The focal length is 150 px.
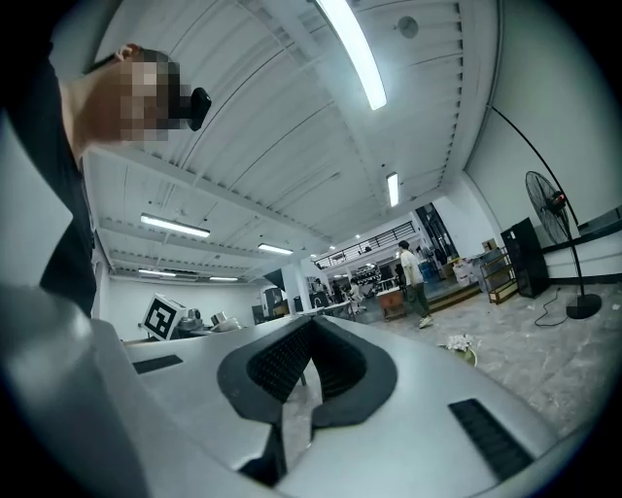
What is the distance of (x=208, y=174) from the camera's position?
1652 mm

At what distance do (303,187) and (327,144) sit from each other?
2.804ft

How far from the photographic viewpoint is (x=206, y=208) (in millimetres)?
2216

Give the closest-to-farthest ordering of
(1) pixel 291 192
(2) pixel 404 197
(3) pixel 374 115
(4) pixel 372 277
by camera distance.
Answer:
(3) pixel 374 115
(1) pixel 291 192
(2) pixel 404 197
(4) pixel 372 277

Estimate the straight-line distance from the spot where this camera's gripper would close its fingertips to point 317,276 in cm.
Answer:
573.3

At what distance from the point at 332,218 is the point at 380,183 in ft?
4.78

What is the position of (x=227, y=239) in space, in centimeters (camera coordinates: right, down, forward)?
(-211.1, -14.1, 342.1)

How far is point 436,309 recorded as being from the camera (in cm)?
258.6

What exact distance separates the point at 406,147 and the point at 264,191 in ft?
8.29

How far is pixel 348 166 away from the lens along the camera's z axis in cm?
220.7

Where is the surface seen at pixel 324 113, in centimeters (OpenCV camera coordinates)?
(14.7, -149.5, 132.3)

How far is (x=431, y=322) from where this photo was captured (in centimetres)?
221.1

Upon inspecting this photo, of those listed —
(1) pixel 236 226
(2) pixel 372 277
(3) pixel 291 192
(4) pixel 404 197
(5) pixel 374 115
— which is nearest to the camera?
(5) pixel 374 115

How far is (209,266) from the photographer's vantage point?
4663 millimetres

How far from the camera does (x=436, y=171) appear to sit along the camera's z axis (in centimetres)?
266.6

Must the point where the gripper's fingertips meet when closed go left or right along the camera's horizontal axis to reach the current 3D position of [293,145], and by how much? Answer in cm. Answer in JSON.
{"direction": "left", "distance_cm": 21.1}

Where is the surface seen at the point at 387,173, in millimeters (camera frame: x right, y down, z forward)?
(1499, -1411, 2524)

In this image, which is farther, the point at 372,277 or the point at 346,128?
the point at 372,277

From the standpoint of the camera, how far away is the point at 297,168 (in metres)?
2.03

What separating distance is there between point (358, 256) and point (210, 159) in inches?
236.73

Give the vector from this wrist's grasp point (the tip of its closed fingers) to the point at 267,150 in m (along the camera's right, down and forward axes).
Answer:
(-0.539, -1.252, 1.512)

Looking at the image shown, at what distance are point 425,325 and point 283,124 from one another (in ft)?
12.82

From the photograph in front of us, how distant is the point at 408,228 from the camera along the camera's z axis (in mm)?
6575

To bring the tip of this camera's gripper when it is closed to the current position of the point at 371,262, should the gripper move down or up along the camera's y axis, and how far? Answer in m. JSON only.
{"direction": "down", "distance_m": 0.710}

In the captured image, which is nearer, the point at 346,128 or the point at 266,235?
the point at 346,128

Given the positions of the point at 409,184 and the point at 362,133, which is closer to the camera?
the point at 362,133

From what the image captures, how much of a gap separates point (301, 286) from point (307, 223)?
2.53 m
